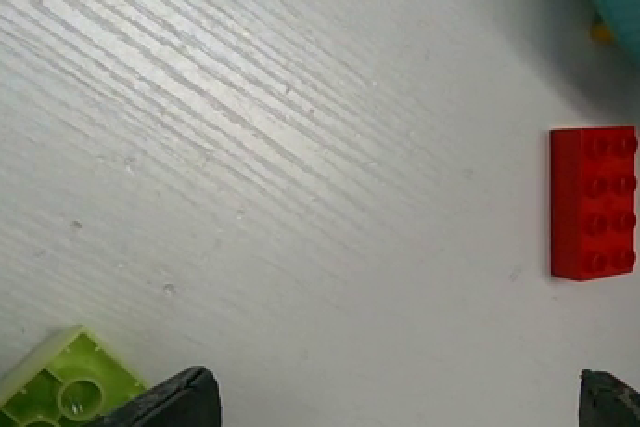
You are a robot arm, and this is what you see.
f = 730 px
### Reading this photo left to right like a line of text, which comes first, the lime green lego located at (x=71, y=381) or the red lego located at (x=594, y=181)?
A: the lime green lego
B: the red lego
A

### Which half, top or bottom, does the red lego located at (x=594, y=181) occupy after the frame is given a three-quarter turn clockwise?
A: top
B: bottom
A

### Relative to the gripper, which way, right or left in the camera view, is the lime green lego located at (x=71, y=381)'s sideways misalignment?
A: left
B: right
A

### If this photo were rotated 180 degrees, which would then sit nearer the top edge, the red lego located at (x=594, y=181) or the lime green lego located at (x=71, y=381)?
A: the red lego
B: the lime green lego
B

